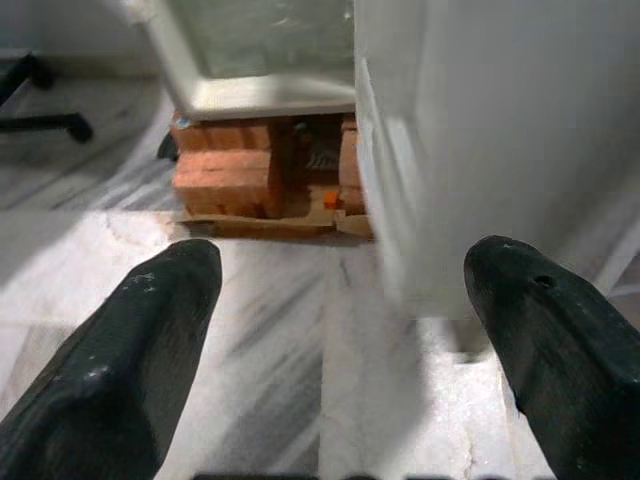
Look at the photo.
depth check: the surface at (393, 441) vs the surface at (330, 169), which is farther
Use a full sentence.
Of the surface at (393, 441) and the surface at (330, 169), the one with the larger depth is the surface at (330, 169).

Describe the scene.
Two dark gripper fingers reach over a pale, grey-streaked marble floor. Ahead, a pale-framed object rests above reddish bricks, with a large white surface hanging or standing on the right. Part of a black wheeled base is visible at the upper left.

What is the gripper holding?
The gripper isn't holding anything; its two dark fingers are open.

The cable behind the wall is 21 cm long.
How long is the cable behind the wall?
21 cm

